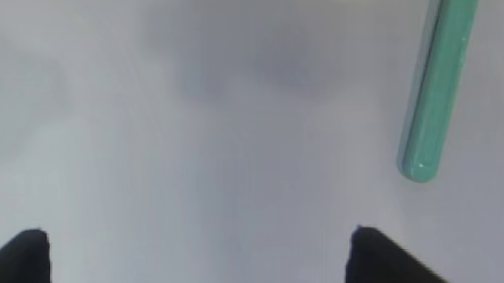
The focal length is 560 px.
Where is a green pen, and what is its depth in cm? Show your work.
Location: (443, 55)
Edge pixels: (430, 48), (464, 56)
Span in pixels = sqrt((464 - 430)^2 + (56 - 48)^2) = 35 px
Real span: about 1.6 cm
Depth = focal length * real span / span in pixels = 560 * 1.6 / 35 = 25.6 cm
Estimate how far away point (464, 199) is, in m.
0.281
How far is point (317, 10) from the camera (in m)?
0.272
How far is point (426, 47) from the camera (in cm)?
27.8
